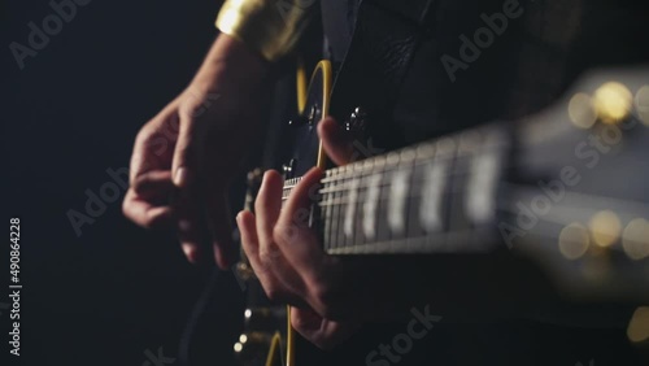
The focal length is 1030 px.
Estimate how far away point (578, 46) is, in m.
0.545
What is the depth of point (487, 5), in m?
0.599
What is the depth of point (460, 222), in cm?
48.7
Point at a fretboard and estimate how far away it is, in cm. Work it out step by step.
Location: (414, 197)
Opposite edges: (316, 223), (500, 174)
Apparent size = sqrt((500 - 316)^2 + (223 - 174)^2) = 190 px
Physical size ≈ 9.5 cm
Distance from the camera = focal length * physical size / apparent size = 1030 * 9.5 / 190 = 51.5 cm
